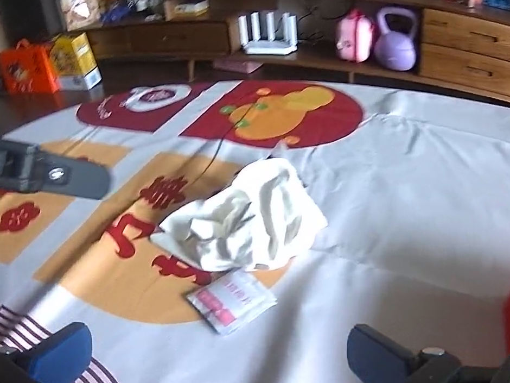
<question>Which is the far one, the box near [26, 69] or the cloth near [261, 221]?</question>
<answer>The box.</answer>
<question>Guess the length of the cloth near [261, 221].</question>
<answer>10.6 centimetres.</answer>
